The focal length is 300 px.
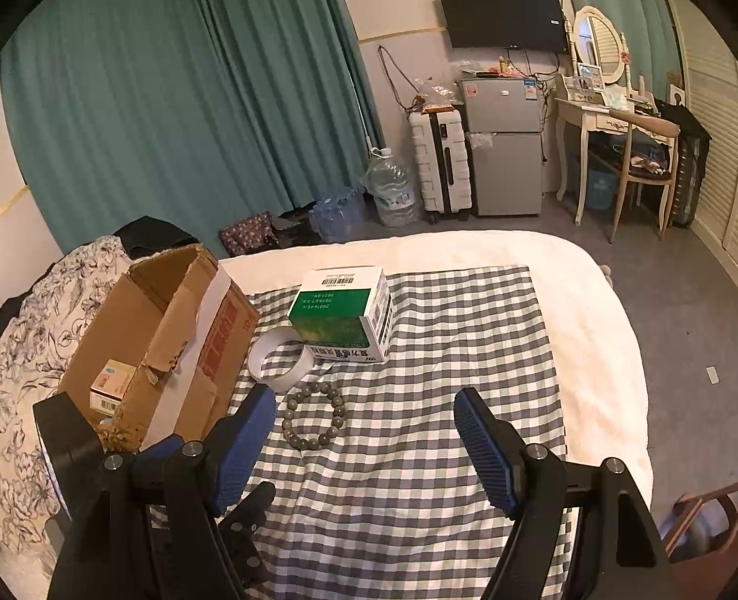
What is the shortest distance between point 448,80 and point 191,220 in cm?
166.6

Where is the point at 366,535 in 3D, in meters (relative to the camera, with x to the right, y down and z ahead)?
(-0.002, 0.198, 0.196)

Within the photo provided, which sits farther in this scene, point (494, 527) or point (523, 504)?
point (494, 527)

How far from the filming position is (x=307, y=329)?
1.004 feet

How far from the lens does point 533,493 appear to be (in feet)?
0.169

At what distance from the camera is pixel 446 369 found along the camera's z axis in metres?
0.291

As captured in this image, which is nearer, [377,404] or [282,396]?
[377,404]

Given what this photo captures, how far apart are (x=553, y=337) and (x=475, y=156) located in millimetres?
1336

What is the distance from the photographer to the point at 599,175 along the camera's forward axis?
1.188 m

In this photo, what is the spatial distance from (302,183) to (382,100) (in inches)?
34.22

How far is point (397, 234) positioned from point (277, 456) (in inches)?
59.20

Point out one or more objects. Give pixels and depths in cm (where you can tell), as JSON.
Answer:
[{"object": "big water bottle", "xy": [390, 191]}, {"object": "white suitcase", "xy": [440, 161], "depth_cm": 138.2}, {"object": "TV", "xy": [502, 19]}, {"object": "green curtain", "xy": [171, 106], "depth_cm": 112.0}, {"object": "small fridge", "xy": [503, 146], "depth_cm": 124.7}]

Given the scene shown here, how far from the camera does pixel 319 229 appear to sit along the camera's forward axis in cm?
169.7

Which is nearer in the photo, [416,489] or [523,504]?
[523,504]

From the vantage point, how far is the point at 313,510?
21.4 cm

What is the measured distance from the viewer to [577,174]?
1287 millimetres

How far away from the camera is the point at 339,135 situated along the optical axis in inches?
69.93

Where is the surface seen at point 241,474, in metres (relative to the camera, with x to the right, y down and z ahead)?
(-0.037, 0.050, 0.070)
